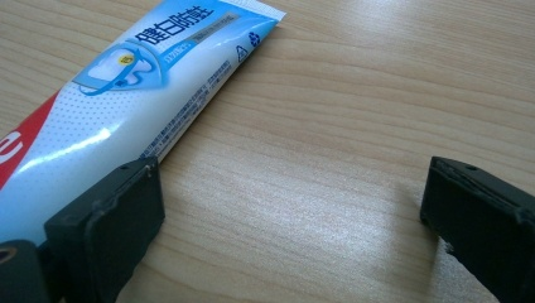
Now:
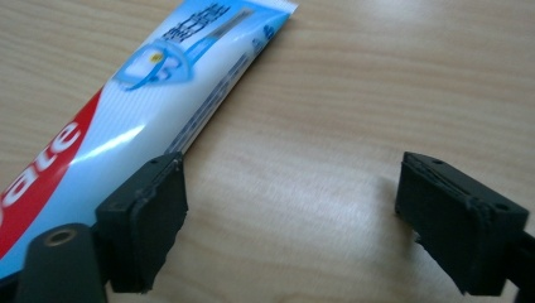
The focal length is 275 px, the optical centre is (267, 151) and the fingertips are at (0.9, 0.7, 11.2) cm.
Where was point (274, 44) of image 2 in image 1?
[259, 53]
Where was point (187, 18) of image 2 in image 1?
[165, 19]
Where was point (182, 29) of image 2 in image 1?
[158, 31]
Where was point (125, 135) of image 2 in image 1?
[83, 144]
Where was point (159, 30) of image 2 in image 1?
[132, 30]
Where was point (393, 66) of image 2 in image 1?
[383, 82]
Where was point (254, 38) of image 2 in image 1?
[238, 45]
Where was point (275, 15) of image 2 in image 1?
[262, 22]
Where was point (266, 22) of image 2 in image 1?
[252, 28]
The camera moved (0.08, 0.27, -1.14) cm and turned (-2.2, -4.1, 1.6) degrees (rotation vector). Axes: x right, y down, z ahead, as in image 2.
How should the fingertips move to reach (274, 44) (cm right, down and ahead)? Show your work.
Match in image 1: (259, 53)
Lens distortion: small
With the camera's turn undone = (259, 53) rotated by (2.2, 4.1, -1.6) degrees = (276, 41)
Disparity in y = 41 - 44 = -3 px, too small to triangulate
Depth by eye: about 14.4 cm
Right of the camera = (x - centre x) * depth / focal length = (274 - 267) * 14.4 / 275 = 0.4 cm
Down from the camera = (y - centre y) * depth / focal length = (44 - 151) * 14.4 / 275 = -5.6 cm
Offset = (right, down, depth) - fingertips = (0.4, -5.6, 14.4) - (0.9, 0.7, 11.2) = (-0.5, -6.3, 3.2) cm
Would the fingertips close on that exact spot? no
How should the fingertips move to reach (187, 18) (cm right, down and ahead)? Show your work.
Match in image 1: (165, 19)
Lens distortion: small
With the camera's turn undone = (165, 19) rotated by (2.2, 4.1, -1.6) degrees = (181, 12)
Disparity in x = 181 - 187 = -6 px, too small to triangulate
Depth by eye: about 13.1 cm
Right of the camera = (x - centre x) * depth / focal length = (187 - 267) * 13.1 / 275 = -3.8 cm
Down from the camera = (y - centre y) * depth / focal length = (18 - 151) * 13.1 / 275 = -6.3 cm
Offset = (right, down, depth) - fingertips = (-3.8, -6.3, 13.1) - (0.9, 0.7, 11.2) = (-4.7, -7.0, 1.9) cm
Would the fingertips close on that exact spot? no
